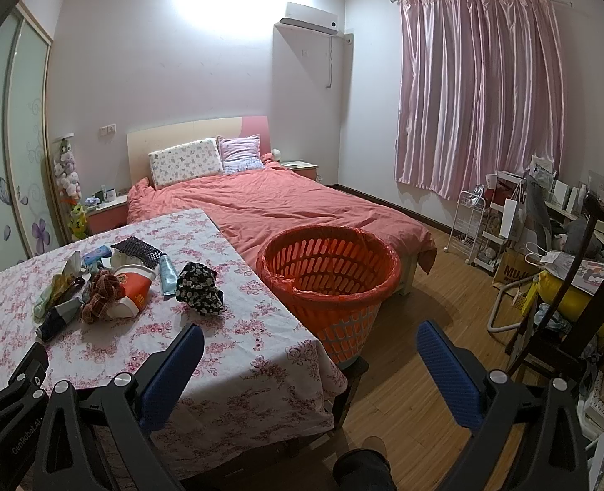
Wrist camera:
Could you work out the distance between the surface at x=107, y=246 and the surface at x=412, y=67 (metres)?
2.92 metres.

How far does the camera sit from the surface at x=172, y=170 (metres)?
1.97 metres.

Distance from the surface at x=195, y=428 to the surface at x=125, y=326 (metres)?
0.17 metres.

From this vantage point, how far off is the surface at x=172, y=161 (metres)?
1.98 metres.

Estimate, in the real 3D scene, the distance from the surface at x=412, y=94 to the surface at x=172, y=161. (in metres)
2.42 metres.

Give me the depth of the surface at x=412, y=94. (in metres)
2.15 metres.

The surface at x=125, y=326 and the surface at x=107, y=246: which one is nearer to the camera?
The surface at x=125, y=326.

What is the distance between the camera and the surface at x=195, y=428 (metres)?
0.22 metres.

